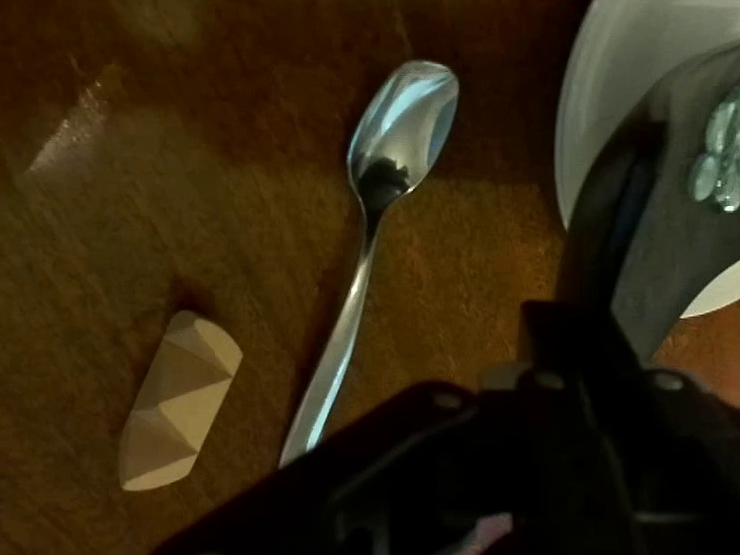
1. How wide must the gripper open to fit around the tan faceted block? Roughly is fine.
The tan faceted block: about 3cm.
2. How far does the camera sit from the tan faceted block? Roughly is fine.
28cm, roughly.
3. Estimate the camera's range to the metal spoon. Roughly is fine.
About 30cm from the camera.
